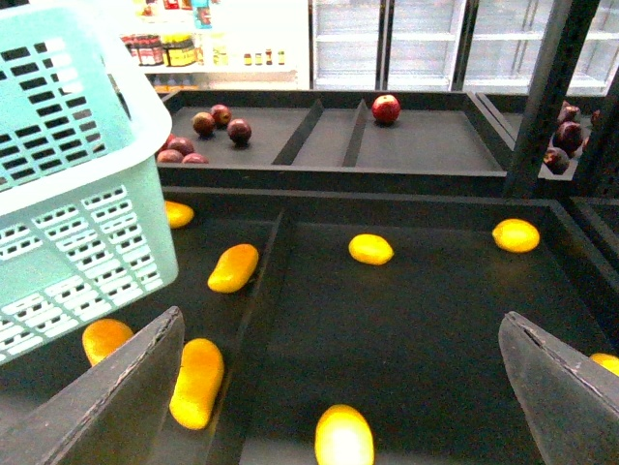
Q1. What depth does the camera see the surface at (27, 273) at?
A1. 26.8 cm

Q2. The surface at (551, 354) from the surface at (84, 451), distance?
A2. 9.1 cm

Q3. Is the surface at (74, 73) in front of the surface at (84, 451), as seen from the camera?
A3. no

